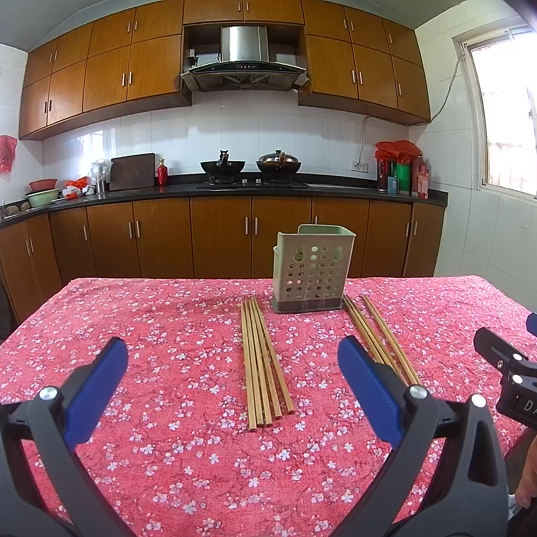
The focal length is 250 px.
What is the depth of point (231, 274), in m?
1.689
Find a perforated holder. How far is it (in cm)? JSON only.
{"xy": [312, 269], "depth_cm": 40.7}
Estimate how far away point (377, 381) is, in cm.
7.3
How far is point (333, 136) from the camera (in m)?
1.838
